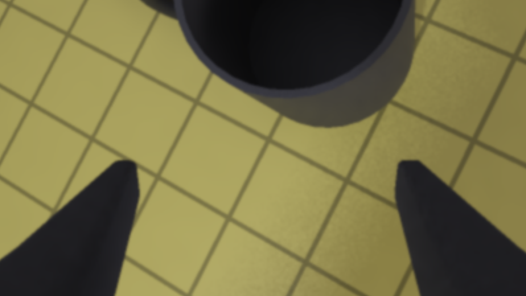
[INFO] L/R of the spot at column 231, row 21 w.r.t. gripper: left
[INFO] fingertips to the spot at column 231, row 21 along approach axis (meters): 0.173
